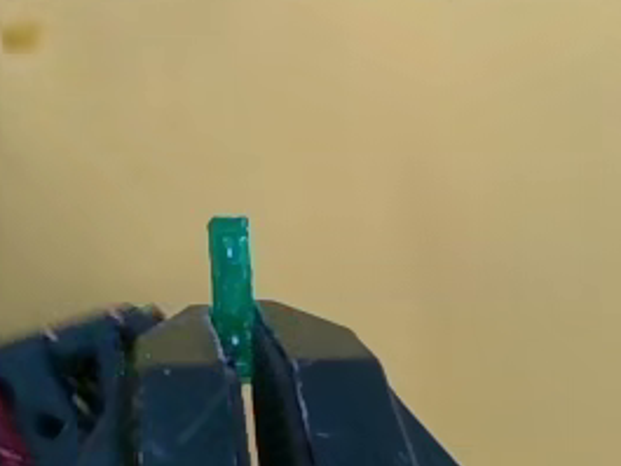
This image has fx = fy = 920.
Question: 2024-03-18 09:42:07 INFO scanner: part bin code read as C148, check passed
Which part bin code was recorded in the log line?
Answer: C148

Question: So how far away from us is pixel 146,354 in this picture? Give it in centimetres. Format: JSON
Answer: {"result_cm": 7.9}

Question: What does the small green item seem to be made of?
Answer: Shiny, translucent plastic

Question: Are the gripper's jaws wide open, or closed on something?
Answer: Closed on something

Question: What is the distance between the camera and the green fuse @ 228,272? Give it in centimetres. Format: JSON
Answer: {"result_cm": 10.2}

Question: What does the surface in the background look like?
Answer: Plain, yellowish-tan surface

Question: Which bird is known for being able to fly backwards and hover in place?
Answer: The hummingbird can hover in place and fly backwards.

